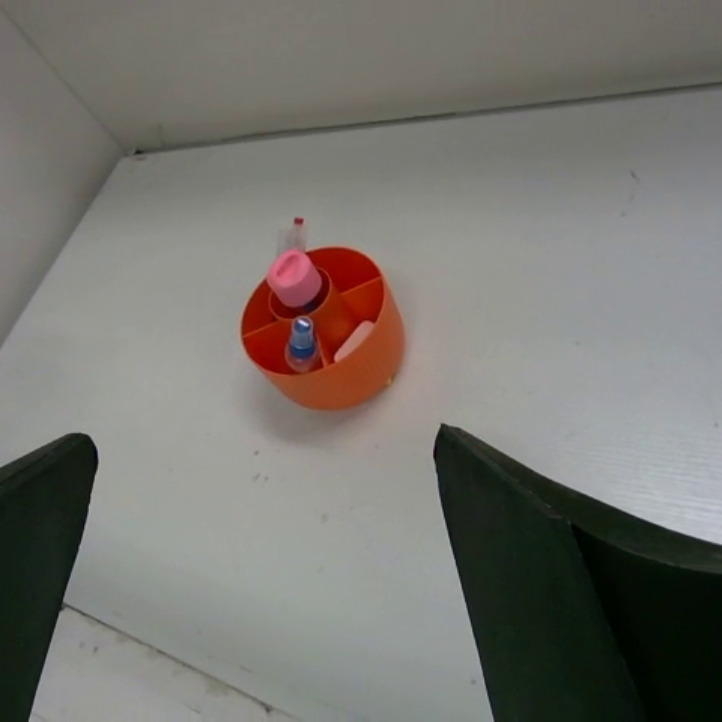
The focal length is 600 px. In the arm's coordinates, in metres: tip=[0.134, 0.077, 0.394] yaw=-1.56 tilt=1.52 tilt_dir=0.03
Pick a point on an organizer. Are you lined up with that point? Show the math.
Organizer: pixel (360, 297)
Where the gripper would land if it went straight down: (501, 678)
Error right in the picture ≈ -0.047 m
Error up in the picture ≈ 0.309 m
Picture right, in the arm's axes = (cos(yaw), sin(yaw)) = (cos(-1.56), sin(-1.56)) = (0.011, -1.000)
Picture up, in the arm's axes = (-sin(yaw), cos(yaw)) = (1.000, 0.011)
Move = error right · picture right + error up · picture up = -0.047 · (0.011, -1.000) + 0.309 · (1.000, 0.011) = (0.308, 0.050) m
New position = tip + move = (0.134, 0.077) + (0.308, 0.050) = (0.442, 0.127) m
Distance to move = √(0.308² + 0.050²) = 0.312 m
Lined up (within 0.02 m)? 0.312 ≥ 0.02, so no
